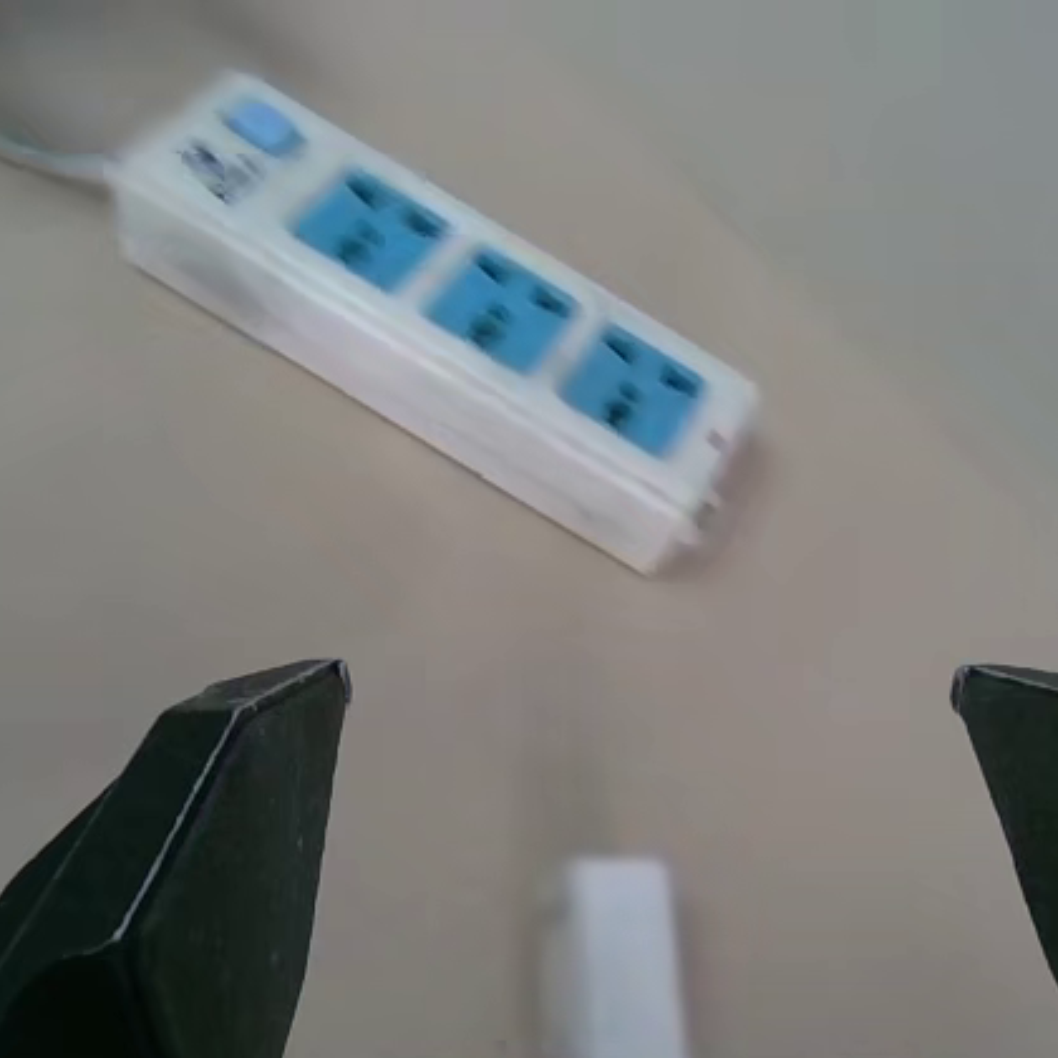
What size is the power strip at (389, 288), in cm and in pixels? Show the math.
True span ≈ 17.6 cm
Endpoints: (144, 139), (716, 488)
Span in the image = √((716 - 144)² + (488 - 139)²) = 670 px
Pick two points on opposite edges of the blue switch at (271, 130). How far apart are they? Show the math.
True span ≈ 2.0 cm
Endpoints: (234, 106), (299, 149)
Span in the image = √((299 - 234)² + (149 - 106)²) = 78 px
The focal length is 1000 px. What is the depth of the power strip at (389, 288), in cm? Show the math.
Distance from the camera = focal length × true span / span in the image = 1000 × 17.6 / 670 = 26.3 cm
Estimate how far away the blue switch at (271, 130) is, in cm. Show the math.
Distance from the camera = focal length × true span / span in the image = 1000 × 2.0 / 78 = 25.6 cm
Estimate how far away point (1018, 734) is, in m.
0.093
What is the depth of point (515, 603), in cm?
27.5
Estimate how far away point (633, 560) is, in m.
0.289
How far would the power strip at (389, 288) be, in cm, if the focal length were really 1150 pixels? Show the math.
Distance from the camera = focal length × true span / span in the image = 1150 × 17.6 / 670 = 30.2 cm
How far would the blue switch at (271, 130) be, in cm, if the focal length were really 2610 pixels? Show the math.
Distance from the camera = focal length × true span / span in the image = 2610 × 2.0 / 78 = 66.9 cm
